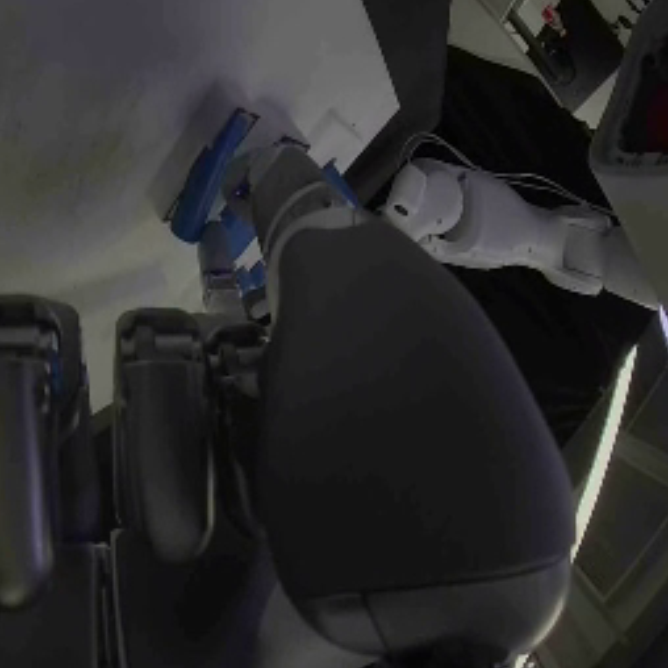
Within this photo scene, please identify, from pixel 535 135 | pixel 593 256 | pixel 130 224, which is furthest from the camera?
pixel 535 135

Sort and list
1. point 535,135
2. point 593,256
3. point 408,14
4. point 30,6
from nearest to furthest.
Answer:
1. point 30,6
2. point 408,14
3. point 593,256
4. point 535,135

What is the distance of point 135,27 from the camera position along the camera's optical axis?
0.073 metres

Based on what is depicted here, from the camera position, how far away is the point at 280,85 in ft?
0.508

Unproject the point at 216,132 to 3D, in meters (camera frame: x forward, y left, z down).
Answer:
(0.143, 0.052, -0.073)

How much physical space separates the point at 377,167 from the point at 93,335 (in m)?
0.453

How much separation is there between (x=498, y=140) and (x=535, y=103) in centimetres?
20.1

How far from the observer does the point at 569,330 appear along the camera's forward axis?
1.258 m

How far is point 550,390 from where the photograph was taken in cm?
129.0

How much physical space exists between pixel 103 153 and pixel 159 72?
0.031 m

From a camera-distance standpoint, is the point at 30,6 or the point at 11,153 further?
the point at 11,153

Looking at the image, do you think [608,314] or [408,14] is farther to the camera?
[608,314]

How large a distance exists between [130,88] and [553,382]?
5.056 ft

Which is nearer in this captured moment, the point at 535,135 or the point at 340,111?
the point at 340,111

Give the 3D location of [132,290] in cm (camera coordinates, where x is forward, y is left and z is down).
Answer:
(18.7, 11.8, -1.8)

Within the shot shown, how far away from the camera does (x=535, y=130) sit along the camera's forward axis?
112.1cm

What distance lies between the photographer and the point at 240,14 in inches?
3.95

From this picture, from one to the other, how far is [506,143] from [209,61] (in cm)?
134.2

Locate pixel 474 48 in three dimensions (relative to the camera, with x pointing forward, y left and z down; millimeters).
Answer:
(1165, -587, -880)

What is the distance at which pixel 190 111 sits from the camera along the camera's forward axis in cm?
11.9

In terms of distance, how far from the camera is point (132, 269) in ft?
0.565

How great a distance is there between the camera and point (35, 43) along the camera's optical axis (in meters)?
0.052
